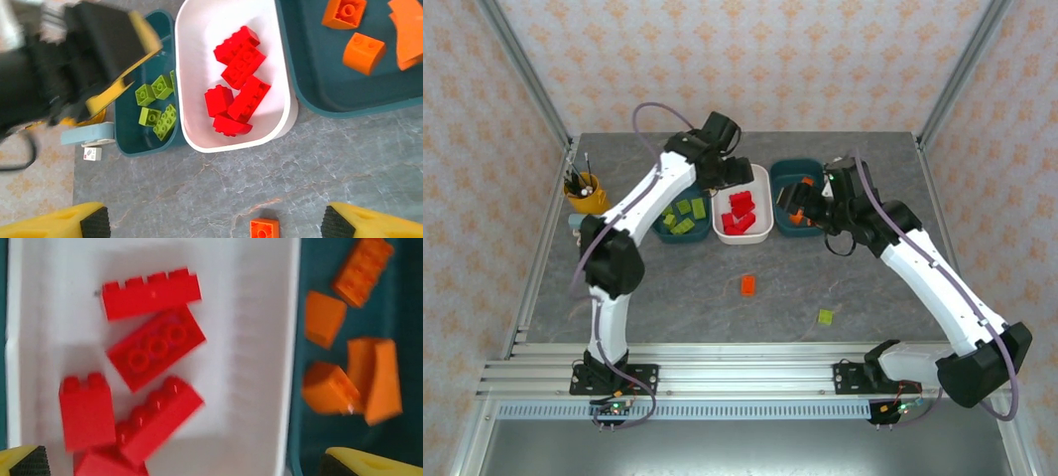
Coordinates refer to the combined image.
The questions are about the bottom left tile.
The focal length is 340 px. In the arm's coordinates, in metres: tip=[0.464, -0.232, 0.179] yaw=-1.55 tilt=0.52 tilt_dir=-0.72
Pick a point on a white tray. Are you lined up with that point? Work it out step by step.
White tray: pixel (25, 303)
Going straight down, the gripper lands at: (106, 372)
Gap right in the picture ≈ -0.047 m
Gap up in the picture ≈ 0.048 m
Picture right, in the arm's axes = (cos(yaw), sin(yaw)) = (cos(-1.55), sin(-1.55)) = (0.021, -1.000)
Picture up, in the arm's axes = (-sin(yaw), cos(yaw)) = (1.000, 0.021)
Move = gap right * picture right + gap up * picture up = -0.047 * (0.021, -1.000) + 0.048 * (1.000, 0.021) = (0.047, 0.048) m
Target = tip + move = (0.464, -0.232) + (0.047, 0.048) = (0.511, -0.184) m
Distance to move = sqrt(0.047^2 + 0.048^2) = 0.067 m
Lined up (within 0.02 m)? 0.067 >= 0.02, so no
